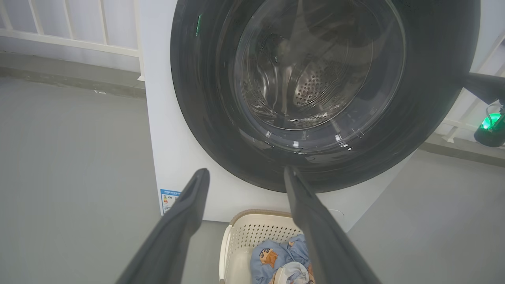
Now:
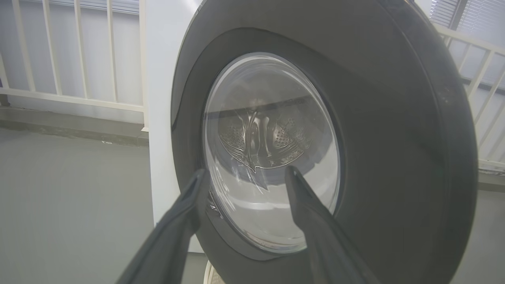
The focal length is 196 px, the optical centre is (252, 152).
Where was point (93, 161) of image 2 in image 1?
[85, 113]
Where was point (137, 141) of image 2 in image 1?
[134, 92]
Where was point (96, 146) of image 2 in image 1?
[88, 96]
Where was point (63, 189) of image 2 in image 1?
[54, 144]
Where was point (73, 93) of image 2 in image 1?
[56, 32]
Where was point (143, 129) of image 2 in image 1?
[139, 78]
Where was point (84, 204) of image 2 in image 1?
[78, 162]
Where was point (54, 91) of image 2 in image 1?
[34, 30]
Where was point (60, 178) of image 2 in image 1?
[49, 131]
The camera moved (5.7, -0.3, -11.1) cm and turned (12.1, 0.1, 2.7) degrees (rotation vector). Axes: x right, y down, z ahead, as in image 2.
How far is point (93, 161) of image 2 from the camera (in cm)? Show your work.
In image 1: (85, 113)
Lens distortion: small
With the camera's turn undone = (85, 113) rotated by (-12.1, -0.1, -2.7) degrees = (86, 163)
Shift in x = 86 − 93 = -7 px, too small to triangulate
Depth by eye ≈ 106.8 cm
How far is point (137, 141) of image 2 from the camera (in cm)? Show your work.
In image 1: (134, 92)
Lens distortion: small
With the camera's turn undone = (134, 92) rotated by (-12.1, -0.1, -2.7) degrees = (136, 140)
Shift in x = 136 − 137 = -1 px, too small to triangulate
Depth by eye ≈ 131.3 cm
